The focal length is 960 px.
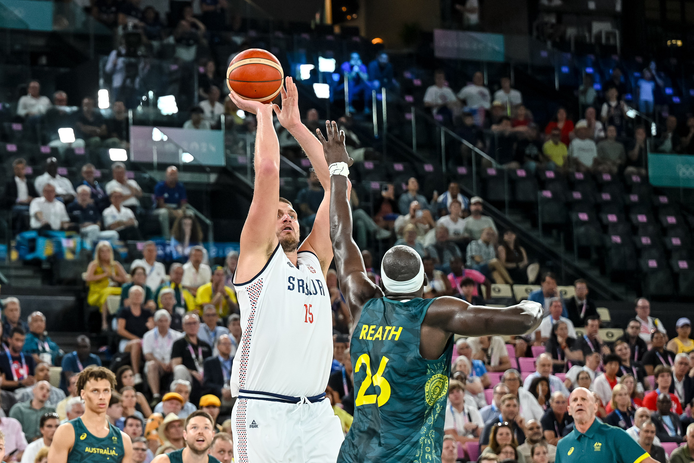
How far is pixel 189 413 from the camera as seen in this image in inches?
429

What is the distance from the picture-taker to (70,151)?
1586 cm

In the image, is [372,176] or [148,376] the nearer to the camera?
[148,376]

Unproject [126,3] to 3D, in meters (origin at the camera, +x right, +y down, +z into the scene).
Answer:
(-4.79, -4.95, 20.92)

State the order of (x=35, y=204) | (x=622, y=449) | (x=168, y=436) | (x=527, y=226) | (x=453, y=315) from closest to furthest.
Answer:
(x=453, y=315)
(x=622, y=449)
(x=168, y=436)
(x=35, y=204)
(x=527, y=226)

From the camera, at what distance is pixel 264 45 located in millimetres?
20859

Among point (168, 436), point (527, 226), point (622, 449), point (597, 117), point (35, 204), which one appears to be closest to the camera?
point (622, 449)

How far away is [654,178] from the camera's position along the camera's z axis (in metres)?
19.7

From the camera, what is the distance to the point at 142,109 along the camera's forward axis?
17109 millimetres

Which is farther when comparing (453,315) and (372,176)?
(372,176)

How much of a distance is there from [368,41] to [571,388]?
40.2 feet

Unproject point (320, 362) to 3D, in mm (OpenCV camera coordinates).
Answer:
(-154, 757, 5574)

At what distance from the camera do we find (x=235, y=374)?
554 cm

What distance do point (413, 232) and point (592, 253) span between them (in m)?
3.94

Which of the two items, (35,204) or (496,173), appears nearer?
(35,204)

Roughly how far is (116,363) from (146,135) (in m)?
5.53

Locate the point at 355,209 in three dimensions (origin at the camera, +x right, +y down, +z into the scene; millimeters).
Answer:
(150, -388, 16719)

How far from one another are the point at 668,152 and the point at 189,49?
10136mm

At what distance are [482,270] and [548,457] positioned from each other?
16.9 ft

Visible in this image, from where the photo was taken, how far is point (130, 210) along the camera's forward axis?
15008 millimetres

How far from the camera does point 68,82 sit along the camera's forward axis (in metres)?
18.9

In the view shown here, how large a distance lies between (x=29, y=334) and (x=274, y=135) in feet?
25.6

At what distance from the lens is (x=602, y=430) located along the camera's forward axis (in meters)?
8.06
